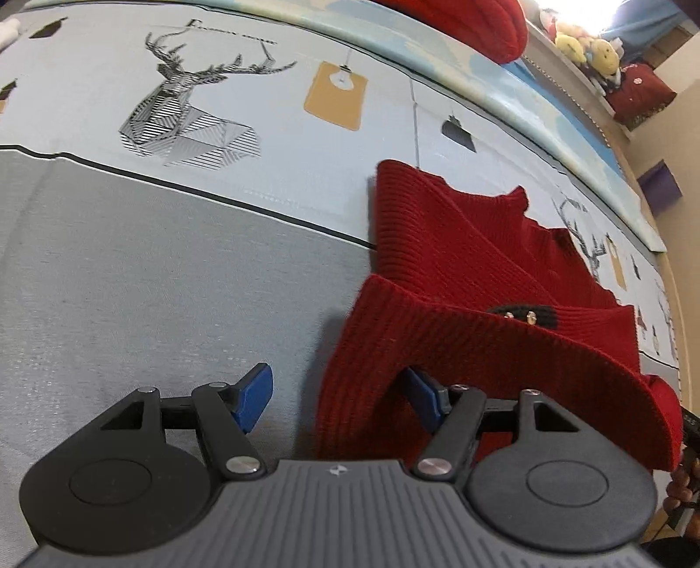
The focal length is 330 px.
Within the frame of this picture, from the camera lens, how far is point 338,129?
292 millimetres

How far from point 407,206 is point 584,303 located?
0.301m

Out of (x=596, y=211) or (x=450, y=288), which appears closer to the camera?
(x=450, y=288)

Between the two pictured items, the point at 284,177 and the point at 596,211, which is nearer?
the point at 284,177

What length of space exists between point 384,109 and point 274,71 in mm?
134

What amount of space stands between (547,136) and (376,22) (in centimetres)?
40.9

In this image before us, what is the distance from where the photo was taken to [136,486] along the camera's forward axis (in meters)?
0.047

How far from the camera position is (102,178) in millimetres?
185

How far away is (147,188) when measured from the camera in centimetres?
19.9

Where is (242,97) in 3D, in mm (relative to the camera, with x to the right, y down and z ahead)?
(-95, -188, 262)

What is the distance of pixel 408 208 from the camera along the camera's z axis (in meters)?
0.240

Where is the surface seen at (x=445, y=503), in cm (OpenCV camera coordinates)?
(1.9, 3.9, 4.9)

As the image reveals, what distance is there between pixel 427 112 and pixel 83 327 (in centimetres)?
43.4

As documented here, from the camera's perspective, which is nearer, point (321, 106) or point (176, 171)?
point (176, 171)

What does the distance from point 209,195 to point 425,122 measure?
0.285m

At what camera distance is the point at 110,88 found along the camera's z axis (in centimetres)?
20.9

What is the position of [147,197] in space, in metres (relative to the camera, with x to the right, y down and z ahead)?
(-0.139, -0.068, 0.196)

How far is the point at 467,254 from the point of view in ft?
0.847

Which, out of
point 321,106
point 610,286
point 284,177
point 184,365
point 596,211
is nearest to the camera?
point 184,365

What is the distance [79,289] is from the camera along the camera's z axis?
158 mm

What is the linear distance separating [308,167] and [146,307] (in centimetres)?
17.0

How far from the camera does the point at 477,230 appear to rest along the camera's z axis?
286 mm

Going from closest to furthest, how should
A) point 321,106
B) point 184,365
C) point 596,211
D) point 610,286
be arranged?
point 184,365 < point 321,106 < point 610,286 < point 596,211
